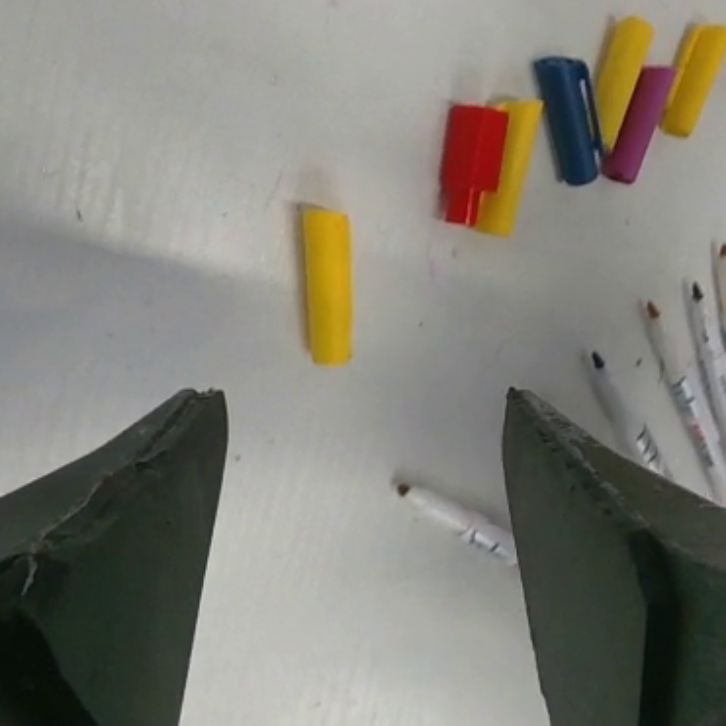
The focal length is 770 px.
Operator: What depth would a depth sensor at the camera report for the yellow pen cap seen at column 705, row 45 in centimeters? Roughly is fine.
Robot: roughly 27 cm
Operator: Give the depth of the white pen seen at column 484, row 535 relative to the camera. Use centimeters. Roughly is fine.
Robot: roughly 25 cm
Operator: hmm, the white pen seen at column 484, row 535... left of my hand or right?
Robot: right
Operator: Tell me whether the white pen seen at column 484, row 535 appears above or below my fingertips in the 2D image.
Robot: below
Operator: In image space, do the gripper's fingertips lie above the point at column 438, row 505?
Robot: yes
